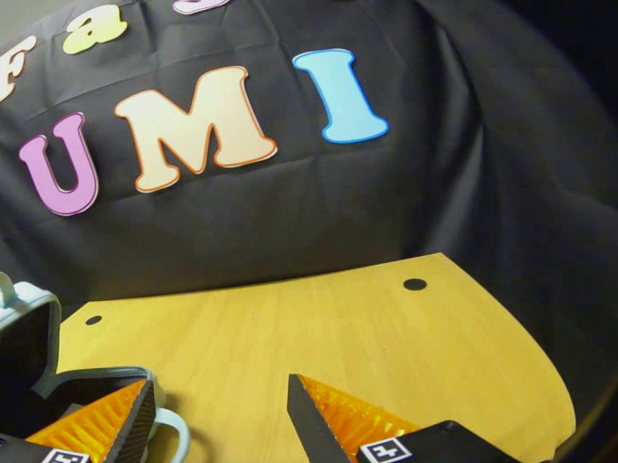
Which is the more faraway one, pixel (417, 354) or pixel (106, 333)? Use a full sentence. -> Of pixel (417, 354) and pixel (106, 333), the more remote from the camera is pixel (106, 333).
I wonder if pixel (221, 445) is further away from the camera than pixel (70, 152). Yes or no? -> No
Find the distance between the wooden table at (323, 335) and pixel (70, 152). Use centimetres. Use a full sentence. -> The actual distance between the wooden table at (323, 335) and pixel (70, 152) is close to 81.8 cm.
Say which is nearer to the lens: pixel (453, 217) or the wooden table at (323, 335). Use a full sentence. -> Of the two, pixel (453, 217) and the wooden table at (323, 335), the one nearest the camera is the wooden table at (323, 335).
